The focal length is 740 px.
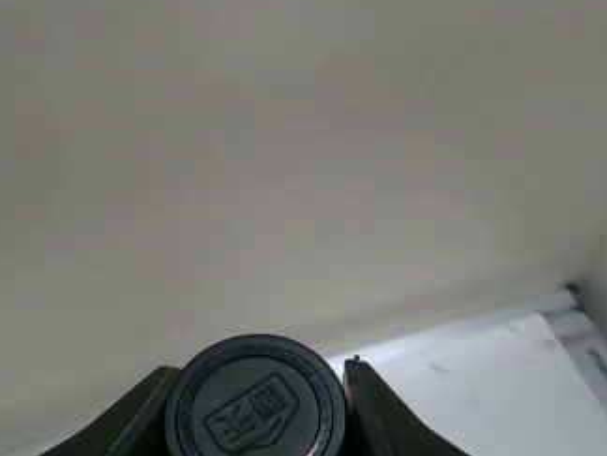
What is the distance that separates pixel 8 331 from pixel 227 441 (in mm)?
445

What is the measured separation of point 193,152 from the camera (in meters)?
0.448

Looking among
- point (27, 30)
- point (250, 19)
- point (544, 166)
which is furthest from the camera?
point (544, 166)

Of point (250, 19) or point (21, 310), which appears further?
point (21, 310)

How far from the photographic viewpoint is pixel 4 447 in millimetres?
605

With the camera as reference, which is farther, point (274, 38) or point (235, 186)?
point (235, 186)

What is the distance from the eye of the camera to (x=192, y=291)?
54.4 centimetres

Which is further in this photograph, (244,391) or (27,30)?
(27,30)

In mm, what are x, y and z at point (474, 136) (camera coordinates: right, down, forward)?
(117, -62, 514)

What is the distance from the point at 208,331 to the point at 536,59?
312 mm

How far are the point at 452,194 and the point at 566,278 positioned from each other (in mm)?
209

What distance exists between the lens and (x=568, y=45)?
47.9cm

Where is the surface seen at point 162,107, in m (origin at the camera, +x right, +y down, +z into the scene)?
(-0.079, -0.066, 0.417)

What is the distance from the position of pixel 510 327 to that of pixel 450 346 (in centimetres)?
5.8

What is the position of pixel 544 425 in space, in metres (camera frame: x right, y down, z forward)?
(0.196, 0.161, 0.593)

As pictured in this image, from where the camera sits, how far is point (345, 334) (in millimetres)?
650

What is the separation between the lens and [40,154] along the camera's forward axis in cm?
41.3

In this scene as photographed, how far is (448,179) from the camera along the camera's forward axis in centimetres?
53.9

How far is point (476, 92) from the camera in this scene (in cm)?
48.4

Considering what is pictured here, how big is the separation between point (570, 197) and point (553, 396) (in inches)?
6.50

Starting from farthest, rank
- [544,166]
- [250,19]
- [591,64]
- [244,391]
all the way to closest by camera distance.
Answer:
[544,166] → [591,64] → [250,19] → [244,391]

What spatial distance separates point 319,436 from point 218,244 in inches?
15.95

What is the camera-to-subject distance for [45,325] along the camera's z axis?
0.521 meters
